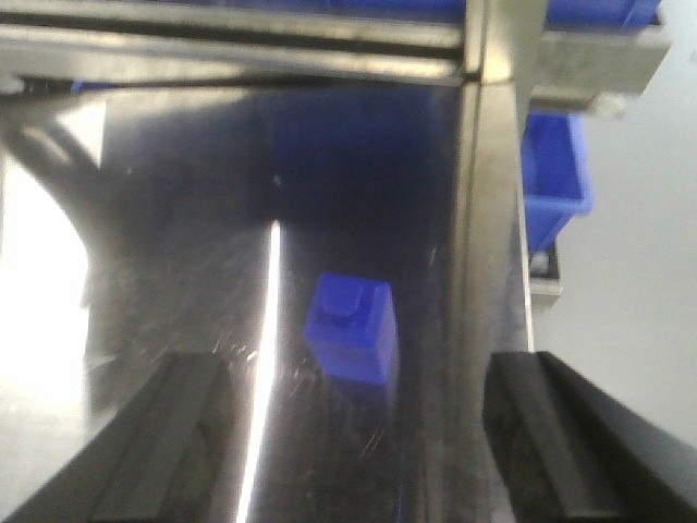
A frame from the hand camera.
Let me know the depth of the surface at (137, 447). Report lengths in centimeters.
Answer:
8.4 centimeters.
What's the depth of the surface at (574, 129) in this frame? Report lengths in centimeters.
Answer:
103.6 centimeters.
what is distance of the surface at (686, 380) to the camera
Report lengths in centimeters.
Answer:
105.3 centimeters.
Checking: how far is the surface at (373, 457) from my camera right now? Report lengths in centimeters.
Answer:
34.3 centimeters.
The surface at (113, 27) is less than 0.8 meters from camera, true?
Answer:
Yep.
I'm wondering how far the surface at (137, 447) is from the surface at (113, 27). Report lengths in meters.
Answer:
0.573 meters.
